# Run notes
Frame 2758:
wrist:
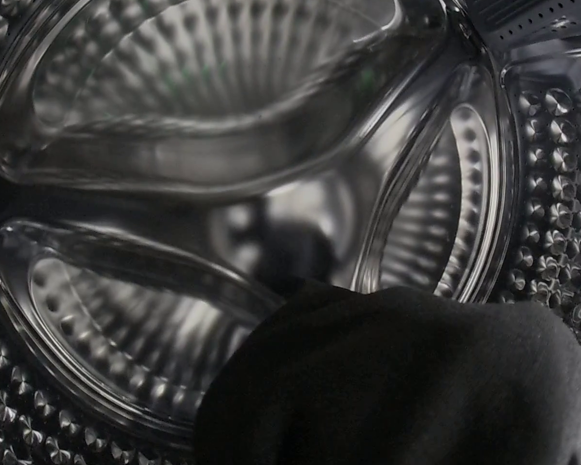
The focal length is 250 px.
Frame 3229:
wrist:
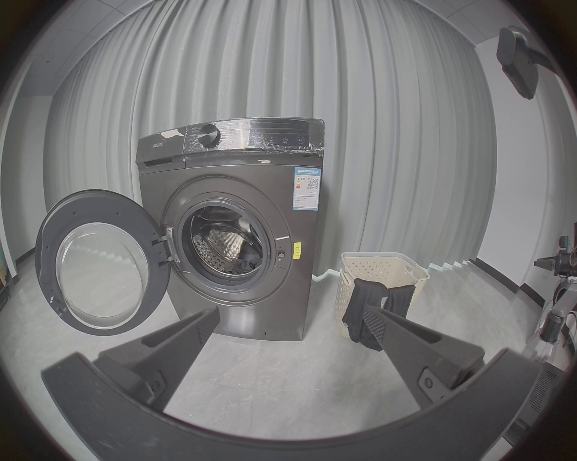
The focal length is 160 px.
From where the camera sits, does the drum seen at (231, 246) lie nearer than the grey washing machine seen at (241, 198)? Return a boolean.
False
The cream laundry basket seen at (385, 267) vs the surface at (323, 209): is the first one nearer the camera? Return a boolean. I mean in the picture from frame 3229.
True
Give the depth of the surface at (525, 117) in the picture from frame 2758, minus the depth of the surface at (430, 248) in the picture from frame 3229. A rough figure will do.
-89 centimeters
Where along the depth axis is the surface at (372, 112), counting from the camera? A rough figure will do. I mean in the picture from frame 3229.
73 centimeters
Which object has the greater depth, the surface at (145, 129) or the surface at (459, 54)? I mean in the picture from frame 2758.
The surface at (459, 54)
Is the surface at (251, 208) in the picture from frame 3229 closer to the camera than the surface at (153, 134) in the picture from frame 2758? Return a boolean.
False
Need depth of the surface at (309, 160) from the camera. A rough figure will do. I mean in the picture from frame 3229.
37 centimeters
